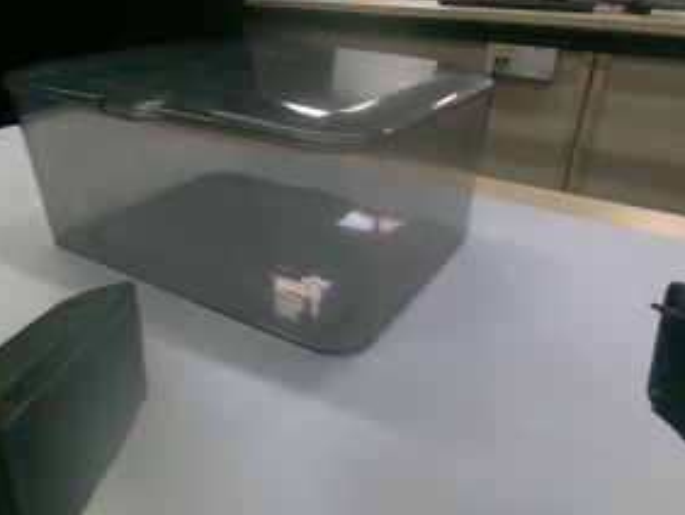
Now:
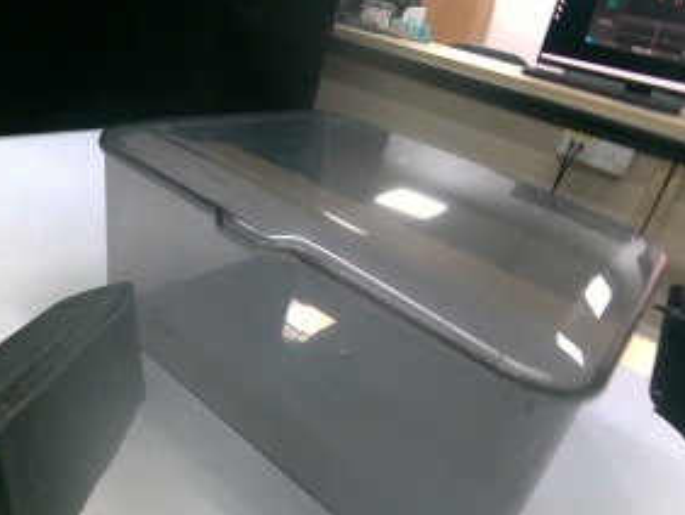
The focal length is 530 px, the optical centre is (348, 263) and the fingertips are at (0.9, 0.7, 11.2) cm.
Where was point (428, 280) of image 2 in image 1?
[264, 105]
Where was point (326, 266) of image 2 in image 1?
[183, 115]
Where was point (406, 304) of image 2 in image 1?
[238, 121]
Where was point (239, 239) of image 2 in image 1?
[121, 119]
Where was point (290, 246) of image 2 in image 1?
[156, 111]
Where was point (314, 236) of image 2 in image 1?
[176, 98]
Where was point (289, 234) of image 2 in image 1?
[154, 100]
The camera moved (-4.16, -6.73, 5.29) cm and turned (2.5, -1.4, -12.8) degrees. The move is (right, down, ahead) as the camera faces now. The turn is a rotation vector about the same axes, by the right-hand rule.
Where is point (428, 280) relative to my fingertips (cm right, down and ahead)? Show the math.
Same point in image 1: (264, 105)
Lens distortion: small
Corrected for the turn = (264, 105) rotated by (-2.5, 1.4, 12.8) degrees = (312, 117)
Shift in y = 117 - 280 = -163 px
Pixels from centre = 117 - 263 = -146 px
Depth = (focal length * move down - pixels from centre * move ahead) / shift = (530 * (-6.73) - (-146) * 5.29) / (-163) = (-3566.9 - (-772.34)) / (-163) = -2794.56 / (-163) = 17.1 cm
Right of the camera = (x - centre x) * depth / focal length = (428 - 348) * 17.1 / 530 = 2.6 cm
Down from the camera = (y - centre y) * depth / focal length = (280 - 263) * 17.1 / 530 = 0.5 cm
Offset = (right, down, depth) - fingertips = (2.6, 0.5, 17.1) - (0.9, 0.7, 11.2) = (1.7, -0.2, 5.9) cm
Would the fingertips close on that exact spot? no
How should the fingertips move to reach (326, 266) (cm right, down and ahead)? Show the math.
Same point in image 1: (183, 115)
Lens distortion: small
Corrected for the turn = (183, 115) rotated by (-2.5, 1.4, 12.8) degrees = (232, 110)
Shift in y = 110 - 266 = -156 px
Pixels from centre = 110 - 263 = -153 px
Depth = (focal length * move down - pixels from centre * move ahead) / shift = (530 * (-6.73) - (-153) * 5.29) / (-156) = (-3566.9 - (-809.37)) / (-156) = -2757.53 / (-156) = 17.7 cm
Right of the camera = (x - centre x) * depth / focal length = (326 - 348) * 17.7 / 530 = -0.7 cm
Down from the camera = (y - centre y) * depth / focal length = (266 - 263) * 17.7 / 530 = 0.1 cm
Offset = (right, down, depth) - fingertips = (-0.7, 0.1, 17.7) - (0.9, 0.7, 11.2) = (-1.6, -0.6, 6.5) cm
Would the fingertips close on that exact spot? no
